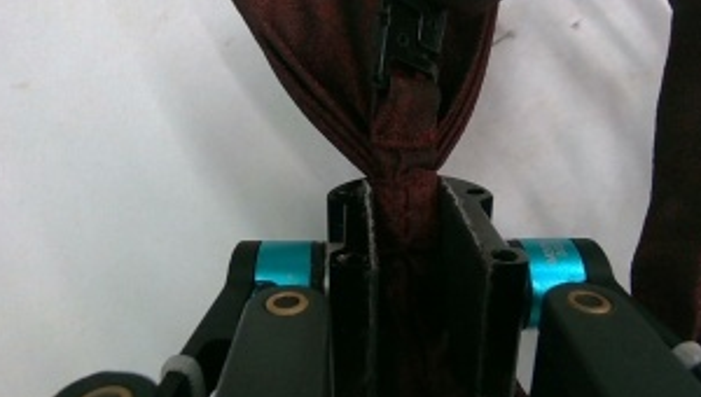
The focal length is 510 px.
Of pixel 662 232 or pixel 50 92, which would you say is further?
pixel 50 92

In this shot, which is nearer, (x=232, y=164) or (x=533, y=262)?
(x=533, y=262)

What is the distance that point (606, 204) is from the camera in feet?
0.403

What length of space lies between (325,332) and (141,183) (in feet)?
0.291

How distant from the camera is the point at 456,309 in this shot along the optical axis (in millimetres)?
91

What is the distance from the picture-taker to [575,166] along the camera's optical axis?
0.411 ft

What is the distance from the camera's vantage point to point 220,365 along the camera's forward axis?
0.236ft

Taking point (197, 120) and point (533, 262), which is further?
point (197, 120)

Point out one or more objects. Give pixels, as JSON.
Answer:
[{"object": "dark red bow tie", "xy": [372, 75]}]

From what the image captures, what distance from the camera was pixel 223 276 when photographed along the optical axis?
126 millimetres

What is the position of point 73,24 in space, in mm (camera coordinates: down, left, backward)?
(-50, 79, -145)

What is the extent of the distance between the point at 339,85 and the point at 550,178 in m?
0.057

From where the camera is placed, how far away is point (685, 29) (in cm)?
9.7

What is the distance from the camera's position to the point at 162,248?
0.422 feet

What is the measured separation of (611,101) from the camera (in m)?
0.129

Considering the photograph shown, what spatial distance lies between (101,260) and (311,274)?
2.91 inches

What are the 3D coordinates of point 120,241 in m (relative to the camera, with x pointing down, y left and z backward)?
(0.011, 0.059, -0.130)

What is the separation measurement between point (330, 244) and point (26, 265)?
9.0 cm
